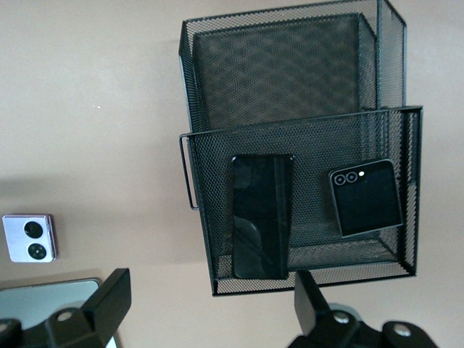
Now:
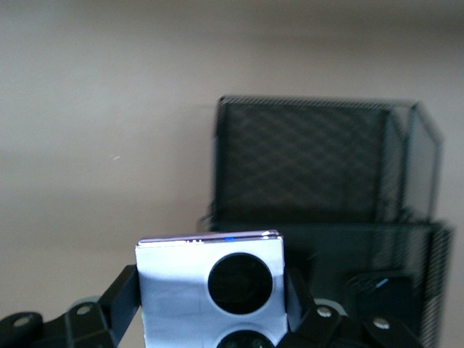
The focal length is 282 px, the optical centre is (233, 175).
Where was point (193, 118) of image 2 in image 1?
[166, 54]
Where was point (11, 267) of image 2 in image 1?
[24, 227]
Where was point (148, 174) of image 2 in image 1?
[132, 117]
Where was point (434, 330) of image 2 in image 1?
[416, 208]
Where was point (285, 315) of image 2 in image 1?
moved
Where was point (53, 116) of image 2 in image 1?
[30, 74]
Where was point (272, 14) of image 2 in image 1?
out of view
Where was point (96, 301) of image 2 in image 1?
on the gripper
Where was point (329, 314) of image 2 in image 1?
on the gripper
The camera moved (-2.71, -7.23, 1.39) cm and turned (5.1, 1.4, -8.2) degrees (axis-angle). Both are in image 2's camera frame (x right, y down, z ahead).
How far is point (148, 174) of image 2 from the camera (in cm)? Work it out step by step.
Same point in image 1: (132, 117)
Lens distortion: small
Corrected for the turn = (132, 117) rotated by (-5.1, -1.4, 8.2) degrees = (133, 128)
Parallax in y = 128 - 174 = -46 px
Pixels from centre = 128 - 175 = -47 px
Depth = (focal length * move down - pixels from centre * move ahead) / parallax = (282 * (-7.23) - (-47) * 1.39) / (-46) = (-2038.86 - (-65.33)) / (-46) = -1973.53 / (-46) = 42.9 cm
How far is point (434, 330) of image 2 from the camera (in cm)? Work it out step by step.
Same point in image 1: (416, 208)
Lens distortion: small
Corrected for the turn = (416, 208) rotated by (-5.1, -1.4, 8.2) degrees = (401, 259)
Parallax in y = 259 - 330 = -71 px
Pixels from centre = 259 - 175 = 84 px
Depth = (focal length * move down - pixels from centre * move ahead) / parallax = (282 * (-7.23) - 84 * 1.39) / (-71) = (-2038.86 - 116.76) / (-71) = -2155.62 / (-71) = 30.4 cm
